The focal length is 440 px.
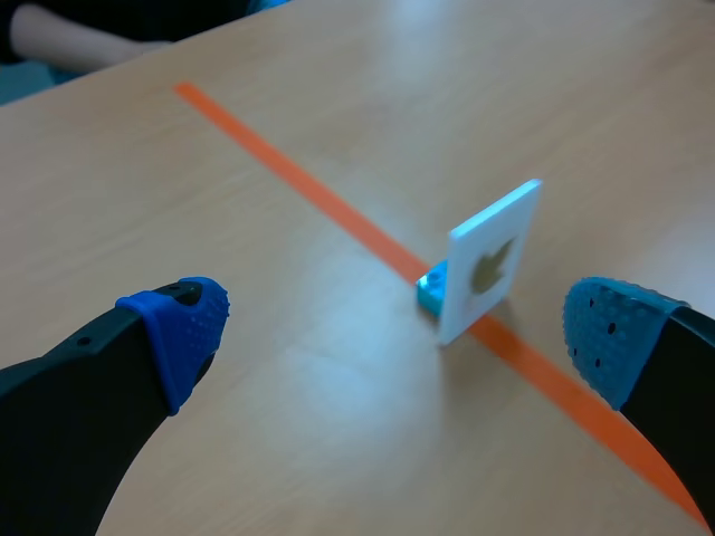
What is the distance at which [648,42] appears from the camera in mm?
492

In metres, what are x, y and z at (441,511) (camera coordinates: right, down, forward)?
(0.039, 0.115, 0.212)

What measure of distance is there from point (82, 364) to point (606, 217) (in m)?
0.351

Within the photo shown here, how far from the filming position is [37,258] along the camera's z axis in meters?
0.320

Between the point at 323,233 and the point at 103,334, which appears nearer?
the point at 103,334

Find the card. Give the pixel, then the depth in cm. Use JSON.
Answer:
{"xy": [492, 260], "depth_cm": 24.2}

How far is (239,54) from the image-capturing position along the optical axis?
50.1 centimetres

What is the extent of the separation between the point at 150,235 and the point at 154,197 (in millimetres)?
43

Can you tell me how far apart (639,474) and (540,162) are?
24.8 centimetres

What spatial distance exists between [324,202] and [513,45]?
324 mm

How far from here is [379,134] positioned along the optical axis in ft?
1.309

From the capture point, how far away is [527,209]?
23.4 cm

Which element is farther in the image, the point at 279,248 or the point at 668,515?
the point at 279,248

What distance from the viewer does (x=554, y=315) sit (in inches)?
10.93

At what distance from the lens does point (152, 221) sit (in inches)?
13.37

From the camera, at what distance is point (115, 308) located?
86 mm

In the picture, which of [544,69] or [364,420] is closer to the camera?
[364,420]

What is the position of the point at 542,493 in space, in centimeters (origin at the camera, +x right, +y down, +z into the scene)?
(9.0, 10.7, 21.6)
